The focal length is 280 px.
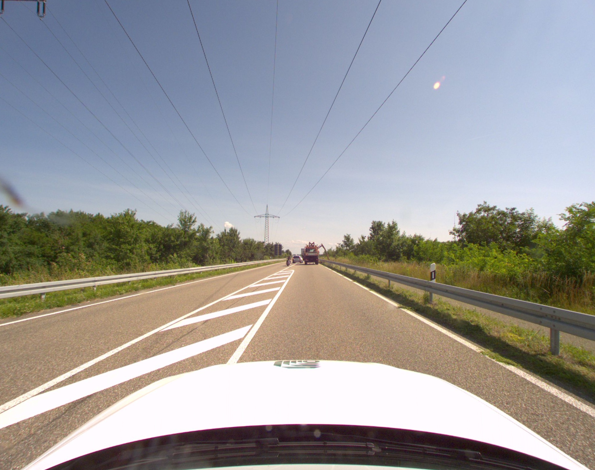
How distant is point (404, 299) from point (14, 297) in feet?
37.3

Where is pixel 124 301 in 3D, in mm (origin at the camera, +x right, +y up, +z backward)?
(-5951, -2265, -9360)

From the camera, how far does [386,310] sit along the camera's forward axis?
7.58 metres

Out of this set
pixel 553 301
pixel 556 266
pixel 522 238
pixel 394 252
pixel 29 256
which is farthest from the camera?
pixel 29 256

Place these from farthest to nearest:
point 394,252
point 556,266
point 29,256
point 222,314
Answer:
point 29,256 > point 394,252 > point 556,266 > point 222,314

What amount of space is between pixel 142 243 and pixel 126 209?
3.26m

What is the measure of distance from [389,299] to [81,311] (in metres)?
9.24

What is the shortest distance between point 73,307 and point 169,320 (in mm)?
4078

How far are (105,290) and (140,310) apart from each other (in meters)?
4.30

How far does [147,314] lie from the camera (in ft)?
24.0

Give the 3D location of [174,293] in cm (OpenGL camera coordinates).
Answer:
(-504, -239, -1123)

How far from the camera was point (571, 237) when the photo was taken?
389 inches

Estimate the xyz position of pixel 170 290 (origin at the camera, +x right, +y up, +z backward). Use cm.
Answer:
(-563, -245, -1211)

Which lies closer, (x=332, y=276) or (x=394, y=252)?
(x=332, y=276)

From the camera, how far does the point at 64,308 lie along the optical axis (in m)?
8.15

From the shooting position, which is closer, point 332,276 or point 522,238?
point 332,276

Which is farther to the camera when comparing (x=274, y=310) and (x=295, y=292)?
(x=295, y=292)

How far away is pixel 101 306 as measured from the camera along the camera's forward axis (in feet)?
27.4

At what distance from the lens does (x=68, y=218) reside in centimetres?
6256

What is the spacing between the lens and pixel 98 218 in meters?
70.7

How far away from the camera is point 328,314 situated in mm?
7132

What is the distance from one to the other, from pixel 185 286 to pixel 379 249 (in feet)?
105

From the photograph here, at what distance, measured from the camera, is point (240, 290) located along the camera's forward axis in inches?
481
